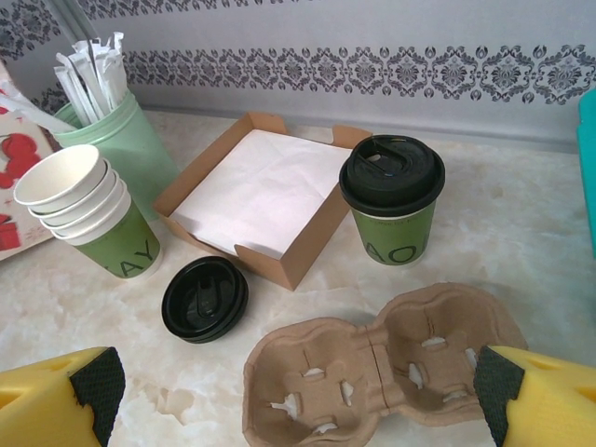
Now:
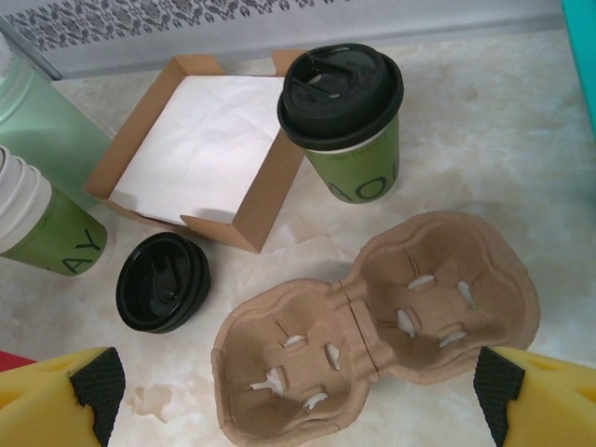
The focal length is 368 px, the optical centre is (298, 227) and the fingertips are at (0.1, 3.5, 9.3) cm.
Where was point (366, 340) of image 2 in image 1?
[383, 379]
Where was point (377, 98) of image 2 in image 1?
[423, 183]
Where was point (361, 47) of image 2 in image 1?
[416, 142]
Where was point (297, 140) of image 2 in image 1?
[352, 202]
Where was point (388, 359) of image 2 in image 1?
[399, 400]
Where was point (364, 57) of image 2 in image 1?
[417, 149]
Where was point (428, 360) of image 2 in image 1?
[434, 407]
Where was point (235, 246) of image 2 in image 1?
[273, 281]
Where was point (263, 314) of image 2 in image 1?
[294, 341]
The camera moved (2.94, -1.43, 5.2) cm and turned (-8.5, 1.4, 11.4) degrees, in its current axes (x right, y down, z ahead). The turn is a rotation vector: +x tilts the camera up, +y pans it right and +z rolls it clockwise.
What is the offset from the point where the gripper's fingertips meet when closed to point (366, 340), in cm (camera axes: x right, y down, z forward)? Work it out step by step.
In image 1: (383, 379)
Lens distortion: small
Corrected for the turn = (383, 379) rotated by (8.5, -1.4, -11.4) degrees = (392, 300)
Parallax in y = 300 - 340 = -40 px
Pixels from centre = 300 - 227 = 73 px
Depth = (focal length * move down - pixels from centre * move ahead) / parallax = (368 * (-1.43) - 73 * 5.2) / (-40) = (-526.24 - 379.6) / (-40) = -905.84 / (-40) = 22.6 cm
Right of the camera = (x - centre x) * depth / focal length = (366 - 298) * 22.6 / 368 = 4.2 cm
Down from the camera = (y - centre y) * depth / focal length = (340 - 227) * 22.6 / 368 = 6.9 cm
From the fingertips = (right, down, depth) - fingertips = (4.2, 6.9, 22.6) - (0.1, 3.5, 9.3) = (4.1, 3.4, 13.3) cm
Between the fingers? no
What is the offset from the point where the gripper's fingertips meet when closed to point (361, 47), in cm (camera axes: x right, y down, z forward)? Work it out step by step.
In image 1: (416, 142)
Lens distortion: small
Corrected for the turn = (416, 142) rotated by (8.5, -1.4, -11.4) degrees = (387, 61)
Parallax in x = 387 - 361 = 26 px
Pixels from centre = 387 - 298 = 89 px
Depth = (focal length * move right - pixels from centre * move ahead) / parallax = (368 * 2.94 - 89 * 5.2) / 26 = (1081.92 - 462.8) / 26 = 619.12 / 26 = 23.8 cm
Right of the camera = (x - centre x) * depth / focal length = (361 - 298) * 23.8 / 368 = 4.1 cm
Down from the camera = (y - centre y) * depth / focal length = (47 - 227) * 23.8 / 368 = -11.6 cm
From the fingertips = (right, down, depth) - fingertips = (4.1, -11.6, 23.8) - (0.1, 3.5, 9.3) = (4.0, -15.1, 14.5) cm
Between the fingers? no
